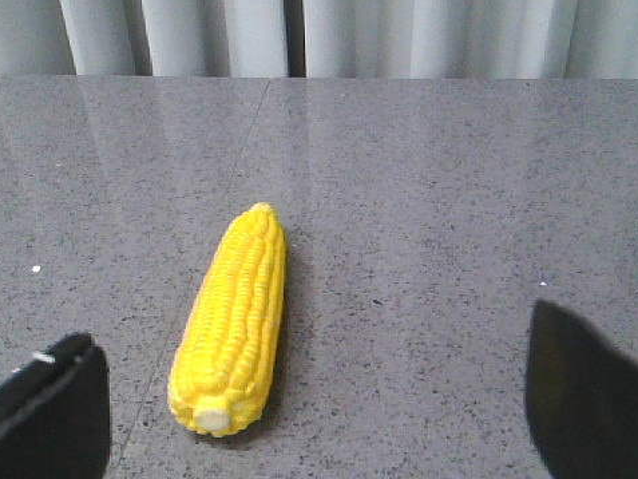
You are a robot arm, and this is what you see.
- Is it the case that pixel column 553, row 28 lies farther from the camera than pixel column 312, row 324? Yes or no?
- Yes.
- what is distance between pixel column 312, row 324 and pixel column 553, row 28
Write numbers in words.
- Four hundred forty-one millimetres.
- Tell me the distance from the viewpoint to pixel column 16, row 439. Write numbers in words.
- Eighty-six millimetres.
